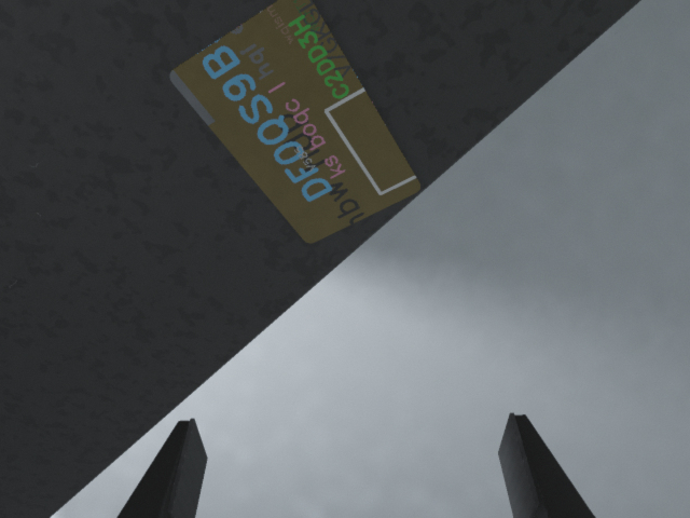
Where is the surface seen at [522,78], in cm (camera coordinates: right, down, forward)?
(6.1, -6.2, 18.4)

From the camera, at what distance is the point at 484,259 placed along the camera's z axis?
3.435 feet

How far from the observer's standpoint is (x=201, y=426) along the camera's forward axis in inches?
54.81

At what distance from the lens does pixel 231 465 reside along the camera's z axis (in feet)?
5.002

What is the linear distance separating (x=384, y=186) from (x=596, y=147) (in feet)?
2.647

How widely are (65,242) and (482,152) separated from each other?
76.9 cm

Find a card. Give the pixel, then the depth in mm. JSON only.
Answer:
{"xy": [298, 119], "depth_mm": 191}

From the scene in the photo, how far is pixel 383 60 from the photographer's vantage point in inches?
7.06

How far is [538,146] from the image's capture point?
0.886 m

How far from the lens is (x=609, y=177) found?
0.931 m

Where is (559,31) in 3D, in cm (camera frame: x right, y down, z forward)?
(7.0, -7.4, 17.5)

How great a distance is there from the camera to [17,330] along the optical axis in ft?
0.849

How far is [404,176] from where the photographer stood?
0.682 ft

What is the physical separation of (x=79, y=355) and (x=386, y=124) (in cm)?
19.2

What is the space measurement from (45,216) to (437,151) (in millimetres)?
155
